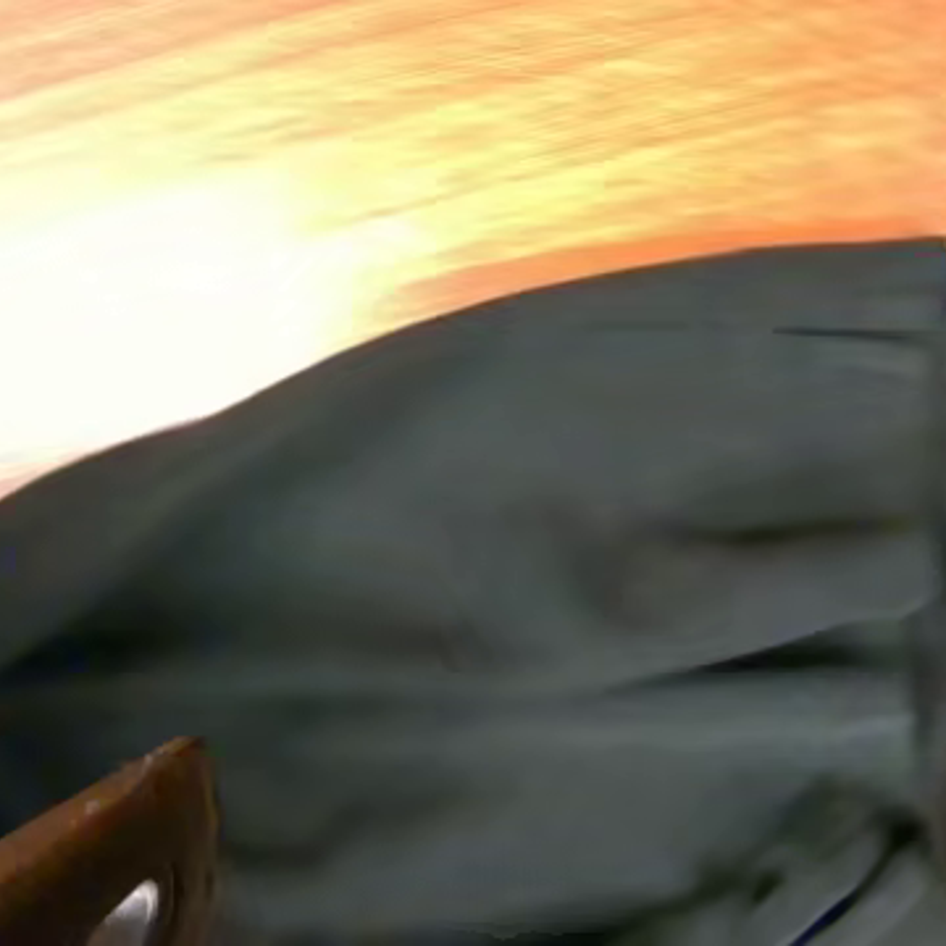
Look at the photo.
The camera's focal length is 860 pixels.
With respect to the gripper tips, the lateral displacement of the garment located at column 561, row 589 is 1.1 cm left.
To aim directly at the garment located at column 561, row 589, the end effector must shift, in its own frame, down.
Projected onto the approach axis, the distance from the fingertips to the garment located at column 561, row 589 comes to 14.0 cm.
